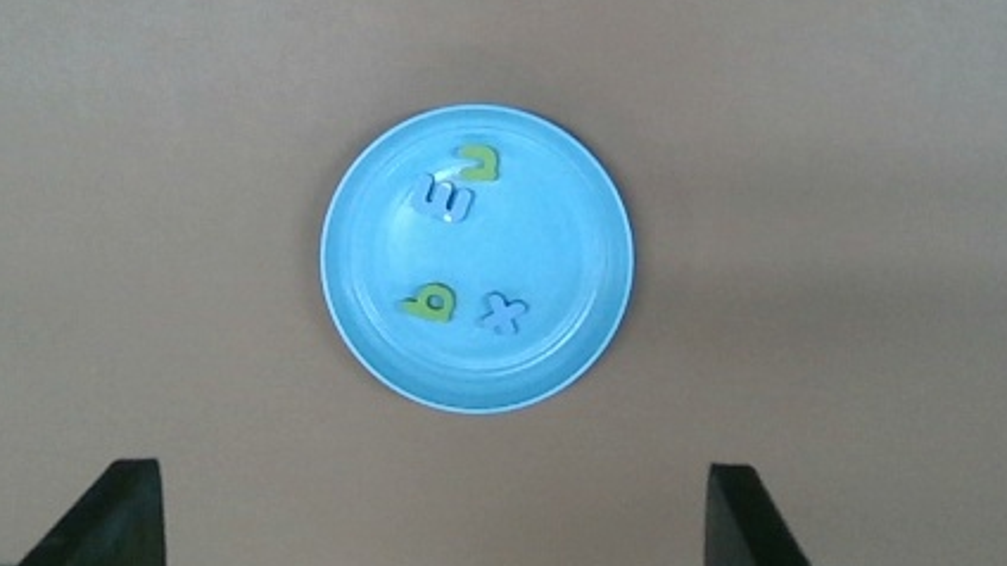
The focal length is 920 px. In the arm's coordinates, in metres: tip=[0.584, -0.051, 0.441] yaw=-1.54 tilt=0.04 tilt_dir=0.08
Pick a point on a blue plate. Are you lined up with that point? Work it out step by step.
Blue plate: at (476, 241)
Going straight down, the gripper lands at: (480, 231)
Offset right in the picture: about -0.003 m
Offset up in the picture: about -0.006 m
Picture right, in the arm's axes = (cos(yaw), sin(yaw)) = (cos(-1.54), sin(-1.54)) = (0.031, -1.000)
Picture up, in the arm's axes = (-sin(yaw), cos(yaw)) = (1.000, 0.031)
Move = offset right * picture right + offset up * picture up = -0.003 * (0.031, -1.000) + (-0.006) * (1.000, 0.031) = (-0.006, 0.003) m
New position = tip + move = (0.584, -0.051) + (-0.006, 0.003) = (0.578, -0.048) m
Length of the move = sqrt((-0.006)^2 + 0.003^2) = 0.007 m
Lined up (within 0.02 m)? 0.007 < 0.02, so yes
